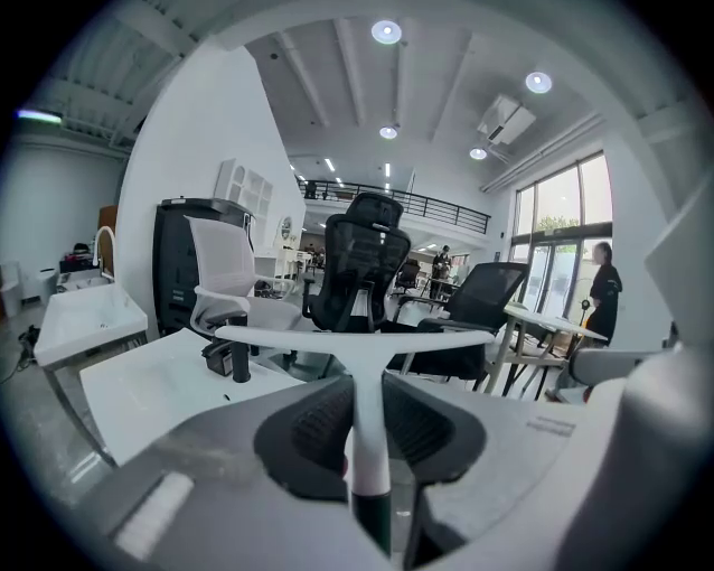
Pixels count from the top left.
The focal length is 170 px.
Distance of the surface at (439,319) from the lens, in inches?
23.3 inches

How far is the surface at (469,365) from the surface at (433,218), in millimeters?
5384 millimeters

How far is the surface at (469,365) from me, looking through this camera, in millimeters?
634 millimeters

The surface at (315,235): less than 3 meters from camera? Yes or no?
no

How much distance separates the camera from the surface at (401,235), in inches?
34.8 inches

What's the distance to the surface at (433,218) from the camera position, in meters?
4.973 meters

